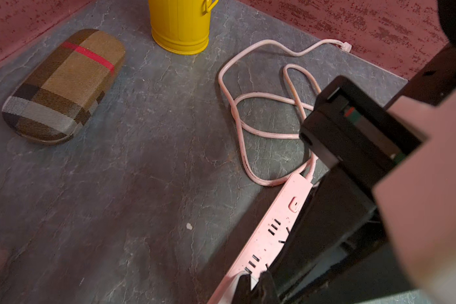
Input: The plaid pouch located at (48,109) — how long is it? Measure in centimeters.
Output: It comes to about 16 centimeters.
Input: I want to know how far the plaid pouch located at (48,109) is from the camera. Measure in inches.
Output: It's roughly 9 inches from the lens.
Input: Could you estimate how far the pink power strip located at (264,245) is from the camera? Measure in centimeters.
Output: 22 centimeters or so.
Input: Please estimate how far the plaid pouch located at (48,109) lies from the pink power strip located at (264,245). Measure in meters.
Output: Just about 0.26 meters.
